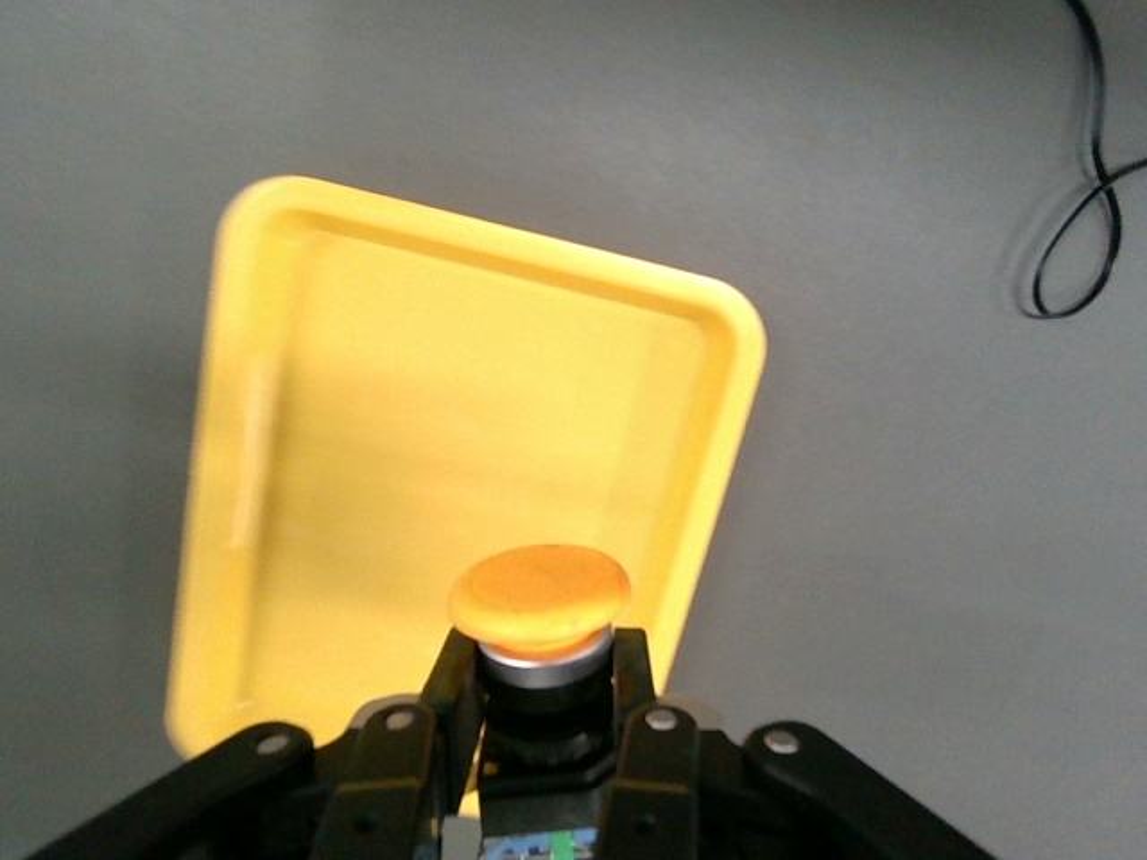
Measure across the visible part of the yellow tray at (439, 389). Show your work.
Physical size ≈ 26.9 cm
Edges: (191, 459), (713, 522)
Size in the image = √((713 − 191)² + (522 − 459)²) = 526 px
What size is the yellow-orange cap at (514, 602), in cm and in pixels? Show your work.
Physical size ≈ 3.8 cm
Edges: (448, 602), (626, 602)
Size in the image = 626 − 448 = 178 px
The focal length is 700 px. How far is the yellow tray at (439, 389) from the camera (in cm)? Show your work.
Distance from the camera = focal length × physical size / size in the image = 700 × 26.9 / 526 = 35.8 cm
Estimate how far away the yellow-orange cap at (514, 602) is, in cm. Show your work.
Distance from the camera = focal length × physical size / size in the image = 700 × 3.8 / 178 = 14.9 cm
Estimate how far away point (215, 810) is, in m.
0.095
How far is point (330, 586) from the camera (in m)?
0.398
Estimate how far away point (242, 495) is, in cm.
36.6
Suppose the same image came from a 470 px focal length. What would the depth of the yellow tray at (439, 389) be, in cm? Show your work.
Distance from the camera = focal length × physical size / size in the image = 470 × 26.9 / 526 = 24.0 cm
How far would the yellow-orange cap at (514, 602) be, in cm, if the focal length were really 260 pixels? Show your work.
Distance from the camera = focal length × physical size / size in the image = 260 × 3.8 / 178 = 5.6 cm
